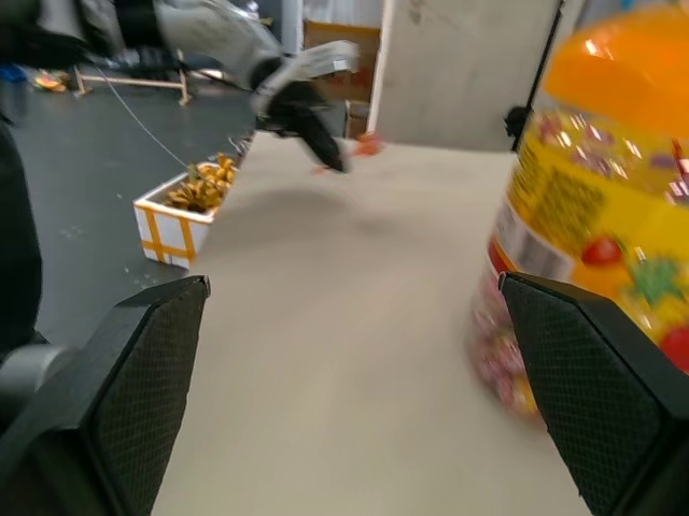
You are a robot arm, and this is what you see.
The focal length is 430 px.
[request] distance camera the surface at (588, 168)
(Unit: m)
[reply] 0.180 m
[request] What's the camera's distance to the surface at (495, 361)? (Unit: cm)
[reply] 26.4 cm
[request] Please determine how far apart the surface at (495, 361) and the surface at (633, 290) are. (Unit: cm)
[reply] 10.0 cm
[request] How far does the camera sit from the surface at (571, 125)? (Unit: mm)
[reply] 185 mm
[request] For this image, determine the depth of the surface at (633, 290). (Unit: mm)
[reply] 183 mm
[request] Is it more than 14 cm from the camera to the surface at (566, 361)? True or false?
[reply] false
